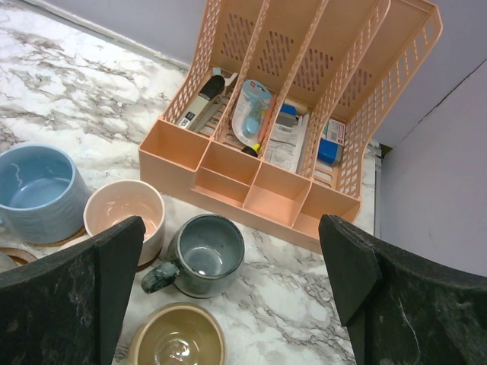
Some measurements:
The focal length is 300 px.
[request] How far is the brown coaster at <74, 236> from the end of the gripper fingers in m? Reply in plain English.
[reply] The Euclidean distance from the gripper fingertips to the brown coaster at <74, 236> is 0.335 metres.
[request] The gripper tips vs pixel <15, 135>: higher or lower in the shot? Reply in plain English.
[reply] The gripper tips are lower in the shot.
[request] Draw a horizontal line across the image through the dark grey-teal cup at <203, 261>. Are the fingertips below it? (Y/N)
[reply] N.
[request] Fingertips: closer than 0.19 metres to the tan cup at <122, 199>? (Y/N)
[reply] N
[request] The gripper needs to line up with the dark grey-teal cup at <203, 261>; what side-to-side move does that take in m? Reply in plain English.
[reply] The lateral shift required before the jaws line up with the dark grey-teal cup at <203, 261> is 0.049 metres left.
